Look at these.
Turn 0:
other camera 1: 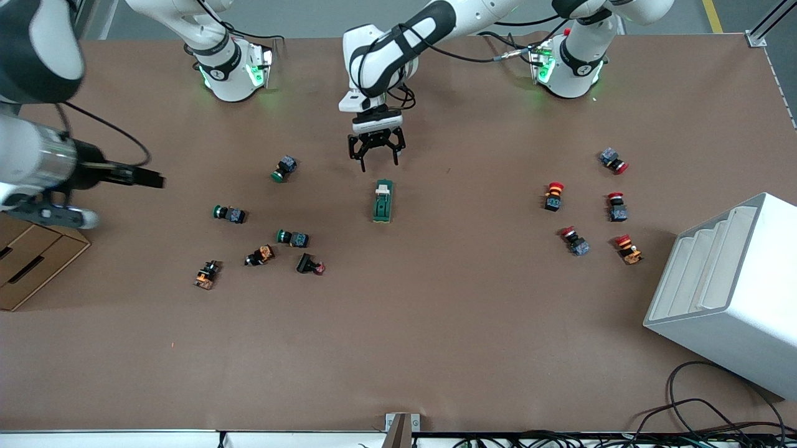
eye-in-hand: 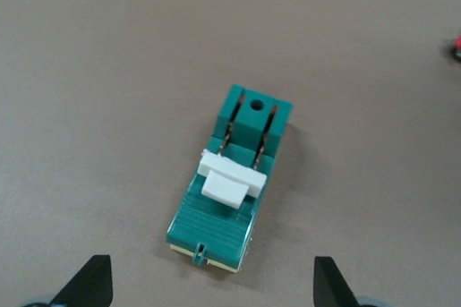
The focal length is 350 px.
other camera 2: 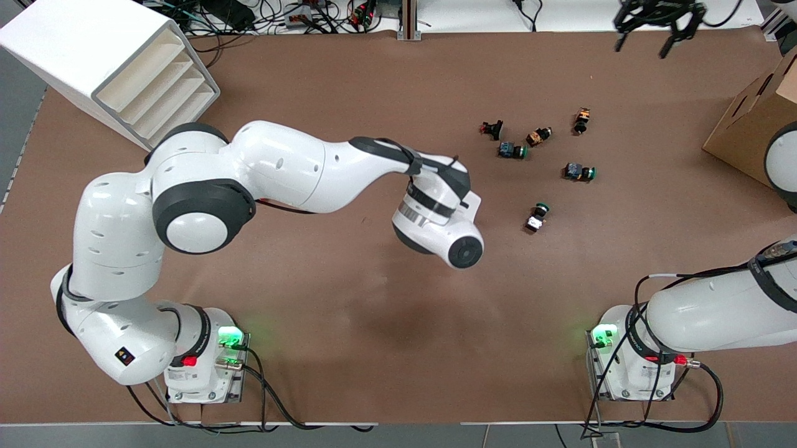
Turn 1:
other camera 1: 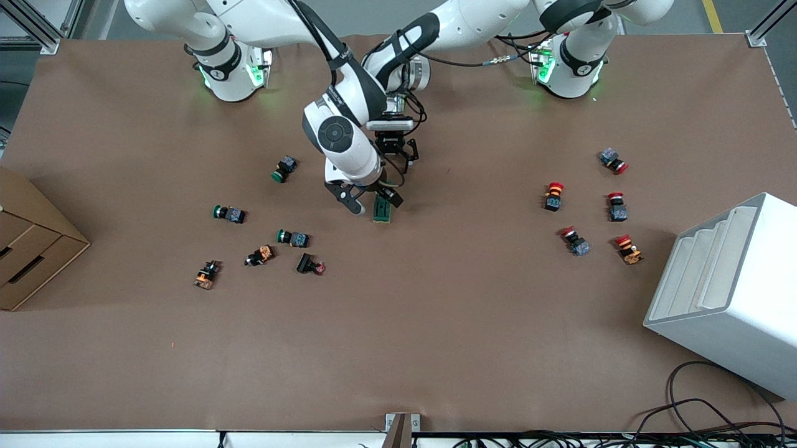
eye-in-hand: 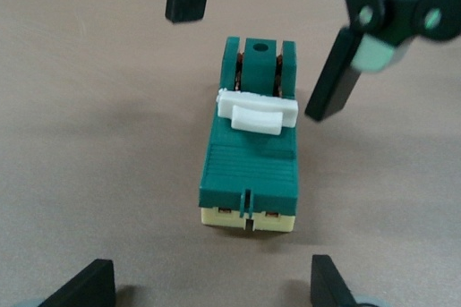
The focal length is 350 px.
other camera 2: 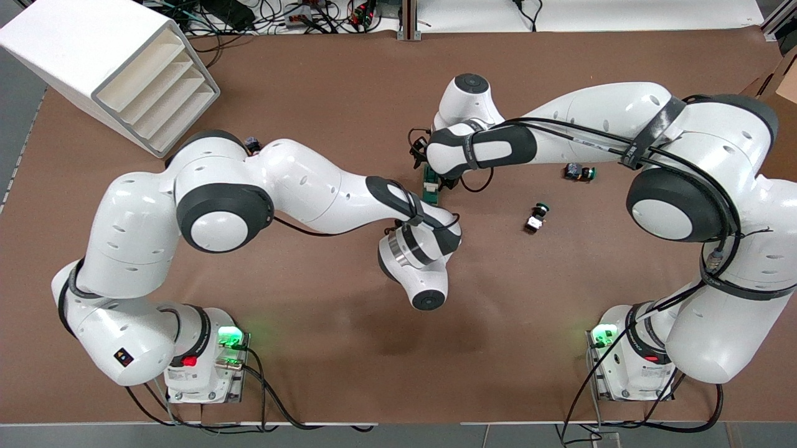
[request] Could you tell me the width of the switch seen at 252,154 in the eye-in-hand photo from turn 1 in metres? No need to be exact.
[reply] 0.04
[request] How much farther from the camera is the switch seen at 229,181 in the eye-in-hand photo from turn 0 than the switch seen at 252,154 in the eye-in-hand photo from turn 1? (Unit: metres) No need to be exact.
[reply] 0.03
